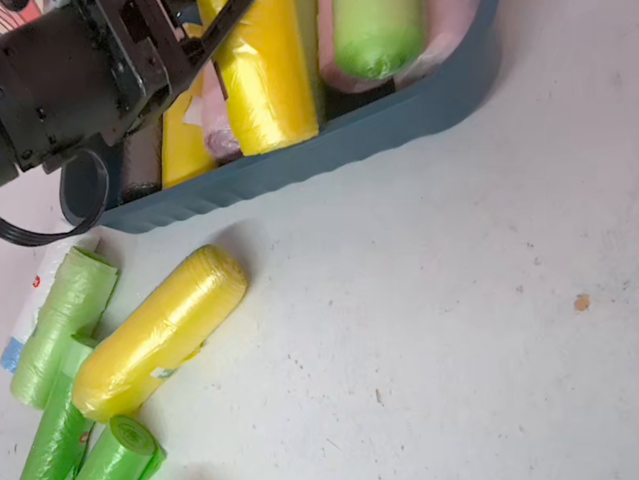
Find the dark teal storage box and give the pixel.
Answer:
(274, 180)

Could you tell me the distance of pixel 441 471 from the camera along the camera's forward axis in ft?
0.999

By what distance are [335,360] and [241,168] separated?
0.414 feet

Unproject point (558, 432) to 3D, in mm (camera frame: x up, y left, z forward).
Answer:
(-84, -106, 288)

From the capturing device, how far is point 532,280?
0.312 metres

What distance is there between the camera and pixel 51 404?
0.412 metres

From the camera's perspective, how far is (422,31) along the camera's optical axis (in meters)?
0.311

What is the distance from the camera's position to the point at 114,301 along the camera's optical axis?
472 mm

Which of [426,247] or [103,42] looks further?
[426,247]

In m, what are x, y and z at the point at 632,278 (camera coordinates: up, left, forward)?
(-0.017, -0.138, 0.294)

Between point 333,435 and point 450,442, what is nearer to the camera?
point 450,442

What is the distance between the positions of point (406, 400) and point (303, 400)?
0.215 feet

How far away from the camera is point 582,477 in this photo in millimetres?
278

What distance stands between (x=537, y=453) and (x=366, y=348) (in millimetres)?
97

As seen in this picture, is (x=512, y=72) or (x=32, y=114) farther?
(x=512, y=72)

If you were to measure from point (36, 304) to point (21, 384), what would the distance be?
7.2 centimetres

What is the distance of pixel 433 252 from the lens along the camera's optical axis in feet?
1.120

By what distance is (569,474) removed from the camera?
28.1 cm
